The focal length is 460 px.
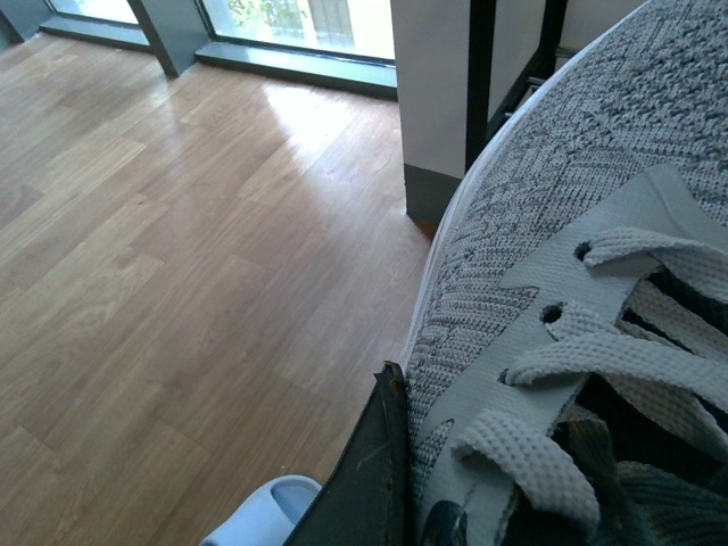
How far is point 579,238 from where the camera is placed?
0.082 metres

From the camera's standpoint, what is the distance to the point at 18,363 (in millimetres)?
872

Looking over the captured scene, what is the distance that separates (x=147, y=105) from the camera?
1.418 meters

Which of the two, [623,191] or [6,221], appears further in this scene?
[6,221]

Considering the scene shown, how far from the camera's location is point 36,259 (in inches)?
41.24

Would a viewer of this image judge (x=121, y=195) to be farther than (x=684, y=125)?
Yes

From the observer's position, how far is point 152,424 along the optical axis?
2.433ft

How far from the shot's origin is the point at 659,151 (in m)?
0.087

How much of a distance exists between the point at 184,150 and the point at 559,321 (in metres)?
1.314

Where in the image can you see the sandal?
[259, 518]

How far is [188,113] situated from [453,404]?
58.30 inches

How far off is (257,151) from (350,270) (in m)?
0.499

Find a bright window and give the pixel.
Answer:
(308, 23)

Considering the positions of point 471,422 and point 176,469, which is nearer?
point 471,422

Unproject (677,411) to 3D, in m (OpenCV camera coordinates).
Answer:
(0.054, 0.023, 0.078)

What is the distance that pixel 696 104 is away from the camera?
9.0 cm

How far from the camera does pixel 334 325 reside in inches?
31.88

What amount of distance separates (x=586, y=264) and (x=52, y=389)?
0.982 metres

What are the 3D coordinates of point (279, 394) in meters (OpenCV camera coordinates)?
(-0.138, 0.188, 0.738)
